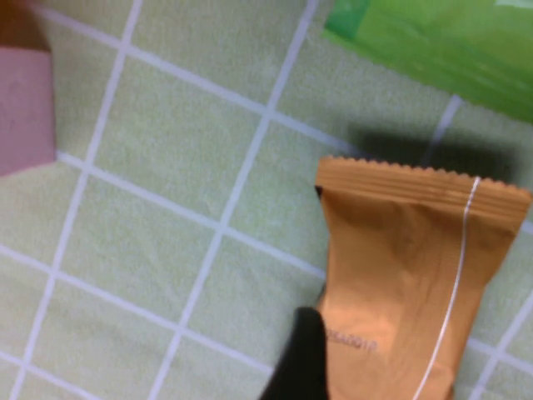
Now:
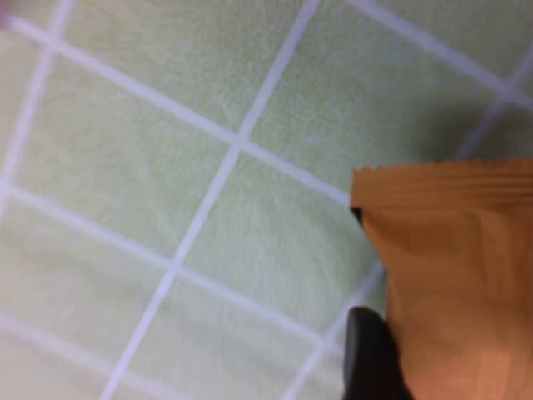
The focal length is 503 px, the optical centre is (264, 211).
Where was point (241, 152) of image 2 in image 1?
[224, 235]
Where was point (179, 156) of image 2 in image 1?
[178, 241]
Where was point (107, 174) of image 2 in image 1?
[127, 259]
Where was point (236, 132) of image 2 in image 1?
[218, 221]
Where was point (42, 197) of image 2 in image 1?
[82, 279]
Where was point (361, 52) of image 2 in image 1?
[302, 158]
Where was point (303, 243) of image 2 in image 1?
[278, 305]
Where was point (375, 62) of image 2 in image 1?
[313, 164]
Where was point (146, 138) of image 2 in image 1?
[154, 230]
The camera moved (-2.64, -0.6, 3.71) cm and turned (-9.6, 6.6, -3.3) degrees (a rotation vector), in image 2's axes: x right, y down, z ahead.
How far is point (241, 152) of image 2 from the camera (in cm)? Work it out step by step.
Same point in image 1: (224, 235)
Lens distortion: small
Without the rotation = (224, 235) rotated by (9.6, -6.6, 3.3) degrees = (165, 146)
Disparity in x = 165 − 241 = -76 px
Pixels from centre = 165 − 264 = -99 px
Depth = (focal length × move right − pixels from centre × move ahead) / disparity = (503 × (-2.64) − (-99) × 3.71) / (-76) = (-1327.92 − (-367.29)) / (-76) = -960.63 / (-76) = 12.6 cm
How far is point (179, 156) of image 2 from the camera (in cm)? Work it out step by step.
Same point in image 1: (178, 241)
Lens distortion: small
Without the rotation = (178, 241) rotated by (9.6, -6.6, 3.3) degrees = (117, 149)
Disparity in x = 117 − 179 = -62 px
Pixels from centre = 117 − 264 = -147 px
Depth = (focal length × move right − pixels from centre × move ahead) / disparity = (503 × (-2.64) − (-147) × 3.71) / (-62) = (-1327.92 − (-545.37)) / (-62) = -782.55 / (-62) = 12.6 cm
